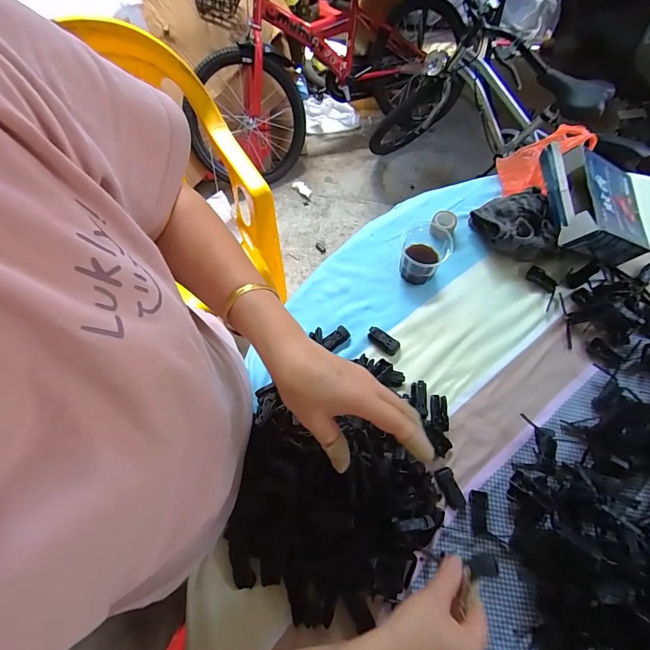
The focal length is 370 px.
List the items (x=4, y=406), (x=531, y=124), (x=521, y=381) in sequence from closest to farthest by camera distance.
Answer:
(x=4, y=406) → (x=521, y=381) → (x=531, y=124)

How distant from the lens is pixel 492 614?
41.7 centimetres

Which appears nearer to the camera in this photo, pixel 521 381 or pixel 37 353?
pixel 37 353

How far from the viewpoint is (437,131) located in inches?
76.33

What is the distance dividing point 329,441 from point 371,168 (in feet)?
5.714

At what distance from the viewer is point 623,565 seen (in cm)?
39.4

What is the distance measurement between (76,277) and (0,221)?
36mm

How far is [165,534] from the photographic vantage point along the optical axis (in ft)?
0.817

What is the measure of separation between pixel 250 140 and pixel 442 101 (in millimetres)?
828

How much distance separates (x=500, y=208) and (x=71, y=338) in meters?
0.594

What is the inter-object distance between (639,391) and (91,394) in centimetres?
63.0

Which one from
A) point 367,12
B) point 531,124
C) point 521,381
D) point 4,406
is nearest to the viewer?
point 4,406

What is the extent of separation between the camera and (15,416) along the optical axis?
16.3cm

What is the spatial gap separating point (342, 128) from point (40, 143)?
1.985 m

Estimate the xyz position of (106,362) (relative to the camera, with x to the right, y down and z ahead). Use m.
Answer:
(-0.109, 0.019, 0.186)

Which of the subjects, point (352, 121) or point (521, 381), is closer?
point (521, 381)

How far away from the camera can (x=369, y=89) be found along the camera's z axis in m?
1.776

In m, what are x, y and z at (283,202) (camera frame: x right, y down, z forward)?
(-0.192, -0.563, 1.710)

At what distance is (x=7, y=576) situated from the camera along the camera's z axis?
0.153 meters

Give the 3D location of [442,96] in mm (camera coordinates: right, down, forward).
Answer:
(456, -887, 1444)

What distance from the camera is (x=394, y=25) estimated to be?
5.515ft

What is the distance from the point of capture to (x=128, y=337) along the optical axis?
19.7 cm
